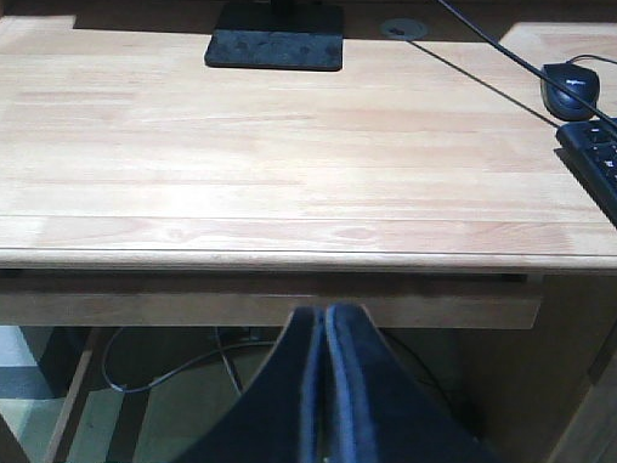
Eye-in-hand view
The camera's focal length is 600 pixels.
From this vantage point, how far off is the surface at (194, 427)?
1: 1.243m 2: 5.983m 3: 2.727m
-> 1
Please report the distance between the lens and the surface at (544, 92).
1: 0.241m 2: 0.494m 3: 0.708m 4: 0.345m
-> 3
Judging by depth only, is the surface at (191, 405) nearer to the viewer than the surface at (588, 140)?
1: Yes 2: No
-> 2
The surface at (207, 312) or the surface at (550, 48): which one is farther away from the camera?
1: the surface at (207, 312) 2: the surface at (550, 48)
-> 2
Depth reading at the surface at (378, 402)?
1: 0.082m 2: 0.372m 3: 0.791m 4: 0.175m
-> 1
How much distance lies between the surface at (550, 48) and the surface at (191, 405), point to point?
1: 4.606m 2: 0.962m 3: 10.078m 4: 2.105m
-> 2
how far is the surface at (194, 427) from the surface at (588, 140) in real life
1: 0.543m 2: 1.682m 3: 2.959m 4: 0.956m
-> 4
